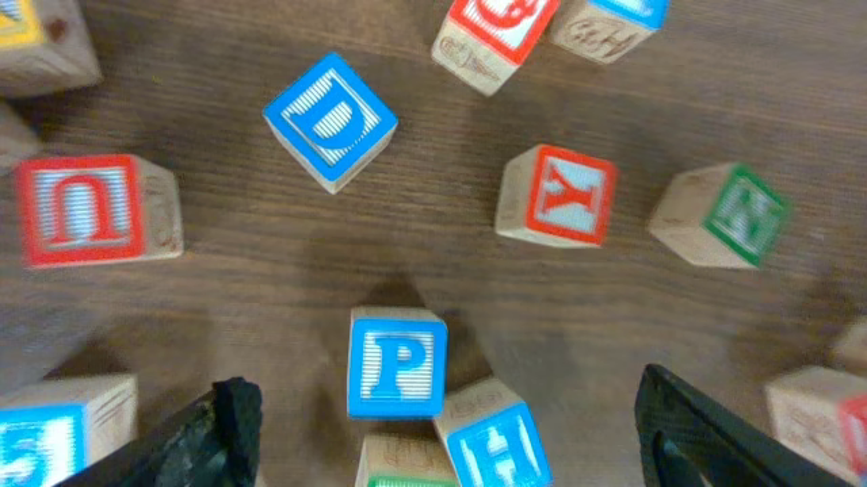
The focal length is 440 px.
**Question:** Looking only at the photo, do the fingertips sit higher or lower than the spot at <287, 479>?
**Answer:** Higher.

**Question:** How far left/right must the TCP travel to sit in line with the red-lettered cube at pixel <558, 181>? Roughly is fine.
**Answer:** 4 cm right.

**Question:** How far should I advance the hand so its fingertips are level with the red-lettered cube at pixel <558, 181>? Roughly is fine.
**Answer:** 7 cm.

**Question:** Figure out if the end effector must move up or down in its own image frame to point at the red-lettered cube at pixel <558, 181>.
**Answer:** Up.

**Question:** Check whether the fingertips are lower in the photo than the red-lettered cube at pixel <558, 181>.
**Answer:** Yes.

